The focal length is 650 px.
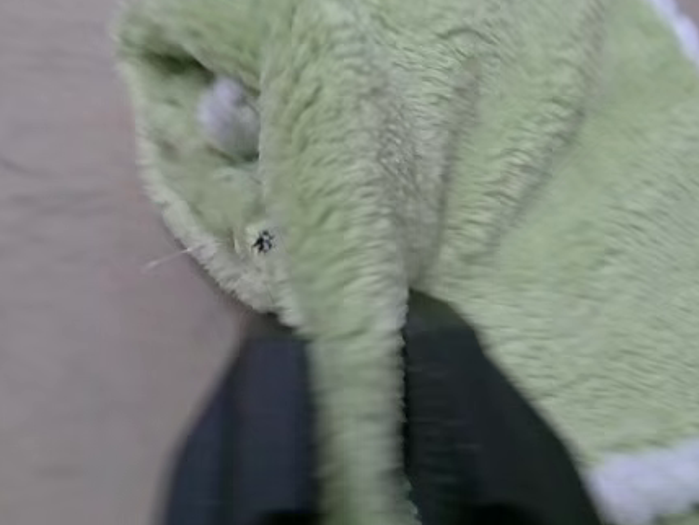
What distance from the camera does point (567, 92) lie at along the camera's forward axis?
119 mm

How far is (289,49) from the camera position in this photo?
80 mm

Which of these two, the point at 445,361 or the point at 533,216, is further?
the point at 533,216

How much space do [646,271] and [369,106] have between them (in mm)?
65

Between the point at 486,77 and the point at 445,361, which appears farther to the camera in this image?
the point at 486,77

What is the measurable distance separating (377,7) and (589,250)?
5.4 cm

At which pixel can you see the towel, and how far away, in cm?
(487, 165), 11.1 cm

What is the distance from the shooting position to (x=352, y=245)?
73 mm

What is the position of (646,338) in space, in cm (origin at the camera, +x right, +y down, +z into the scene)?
(4.8, 1.2, 10.9)

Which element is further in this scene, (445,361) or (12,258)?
(12,258)

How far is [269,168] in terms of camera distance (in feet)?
0.261

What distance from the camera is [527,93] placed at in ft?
0.380

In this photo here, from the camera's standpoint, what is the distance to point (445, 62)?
105mm

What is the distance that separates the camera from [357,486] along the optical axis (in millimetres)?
66

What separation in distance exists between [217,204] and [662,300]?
7.6cm

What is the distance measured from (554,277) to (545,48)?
0.135ft

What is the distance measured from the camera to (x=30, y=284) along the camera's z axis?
111 millimetres

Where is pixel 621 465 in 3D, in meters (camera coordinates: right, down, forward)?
(0.038, 0.029, 0.094)
